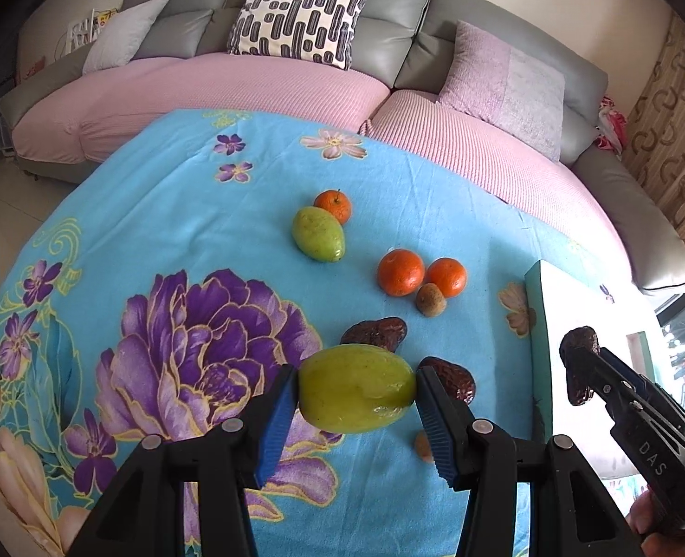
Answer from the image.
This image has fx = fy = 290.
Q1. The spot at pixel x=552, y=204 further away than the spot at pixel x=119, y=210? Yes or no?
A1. yes

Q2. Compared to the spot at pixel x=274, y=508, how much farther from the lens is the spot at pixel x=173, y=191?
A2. 12.5cm

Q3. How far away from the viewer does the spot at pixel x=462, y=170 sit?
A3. 43.9cm

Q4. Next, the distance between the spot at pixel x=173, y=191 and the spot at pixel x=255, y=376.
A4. 20.8cm

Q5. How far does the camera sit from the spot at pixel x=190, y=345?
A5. 16.9cm

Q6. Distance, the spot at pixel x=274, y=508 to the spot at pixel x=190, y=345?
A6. 11.7cm

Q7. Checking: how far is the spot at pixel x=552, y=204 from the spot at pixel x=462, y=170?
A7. 21.5cm

